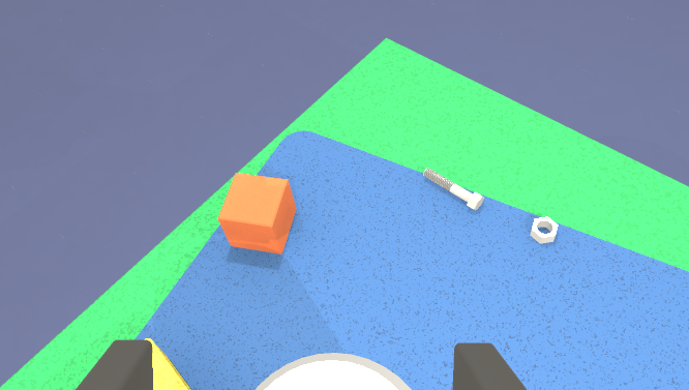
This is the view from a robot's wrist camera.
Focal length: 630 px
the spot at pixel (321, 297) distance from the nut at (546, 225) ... 134 millimetres
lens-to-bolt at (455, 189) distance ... 379 millimetres
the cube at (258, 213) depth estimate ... 352 millimetres
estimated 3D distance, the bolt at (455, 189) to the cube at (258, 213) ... 118 millimetres
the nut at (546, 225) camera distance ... 365 millimetres
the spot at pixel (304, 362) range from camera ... 210 millimetres
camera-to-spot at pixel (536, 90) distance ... 1232 millimetres
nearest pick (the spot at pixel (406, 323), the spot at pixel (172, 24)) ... the spot at pixel (406, 323)
